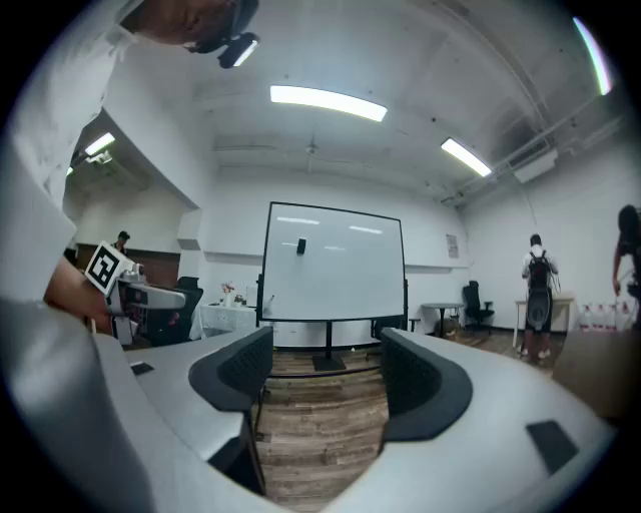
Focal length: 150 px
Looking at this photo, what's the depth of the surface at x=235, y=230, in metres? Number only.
2.30

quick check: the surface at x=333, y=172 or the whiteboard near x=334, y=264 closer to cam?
whiteboard near x=334, y=264

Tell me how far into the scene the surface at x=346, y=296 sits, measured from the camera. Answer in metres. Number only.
1.15

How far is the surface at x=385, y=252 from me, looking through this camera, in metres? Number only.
1.29

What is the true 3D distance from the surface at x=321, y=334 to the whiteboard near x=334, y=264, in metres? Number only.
1.69

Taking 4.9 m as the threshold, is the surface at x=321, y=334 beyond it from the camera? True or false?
false

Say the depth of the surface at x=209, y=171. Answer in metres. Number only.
2.11

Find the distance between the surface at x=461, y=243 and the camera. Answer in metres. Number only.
3.13

